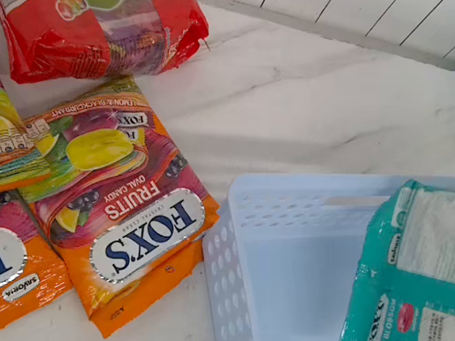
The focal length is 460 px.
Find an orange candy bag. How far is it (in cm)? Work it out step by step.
Location: (124, 206)
Endpoints: (53, 109), (171, 288)
Size in the image = √((171 - 53)² + (288 - 109)²) = 214 px
True size ≈ 15.4 cm
Distance from the camera = focal length · true size / size in the image = 460 · 15.4 / 214 = 33.1 cm
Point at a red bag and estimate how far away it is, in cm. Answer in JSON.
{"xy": [96, 6], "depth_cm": 36.5}
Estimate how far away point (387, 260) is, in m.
0.313
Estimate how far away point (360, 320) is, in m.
0.316
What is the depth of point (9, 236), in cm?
29.9
